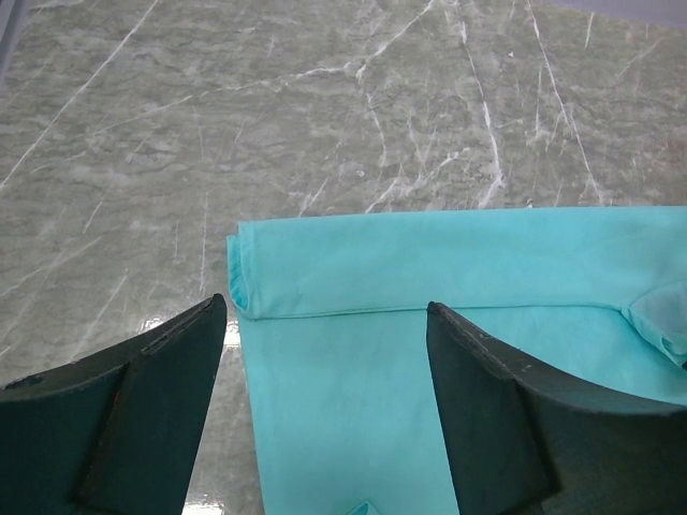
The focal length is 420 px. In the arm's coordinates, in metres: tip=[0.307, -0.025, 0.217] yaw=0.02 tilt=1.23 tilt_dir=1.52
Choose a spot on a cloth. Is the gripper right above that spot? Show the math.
Cloth: pixel (575, 287)
Going straight down, the gripper lands at: (287, 365)
Offset right in the image ≈ 0.272 m
Offset up in the image ≈ 0.081 m
Image right, in the arm's axes = (cos(yaw), sin(yaw)) = (cos(0.02), sin(0.02)) = (1.000, 0.020)
Image up, in the arm's axes = (-sin(yaw), cos(yaw)) = (-0.020, 1.000)
Move = offset right * image right + offset up * image up = 0.272 * (1.000, 0.020) + 0.081 * (-0.020, 1.000) = (0.270, 0.086) m
New position = tip + move = (0.307, -0.025) + (0.270, 0.086) = (0.577, 0.061) m
Length of the move = sqrt(0.270^2 + 0.086^2) = 0.283 m
Lined up (within 0.02 m)? 0.283 >= 0.02, so no
